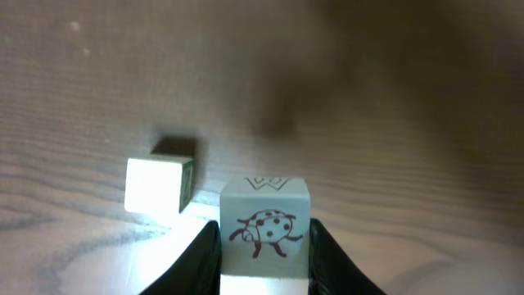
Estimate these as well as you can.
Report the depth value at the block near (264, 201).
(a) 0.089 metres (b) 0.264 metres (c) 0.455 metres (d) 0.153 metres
(a) 0.089 metres
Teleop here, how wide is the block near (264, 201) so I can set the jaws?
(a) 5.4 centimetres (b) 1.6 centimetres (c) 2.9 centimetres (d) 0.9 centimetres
(c) 2.9 centimetres
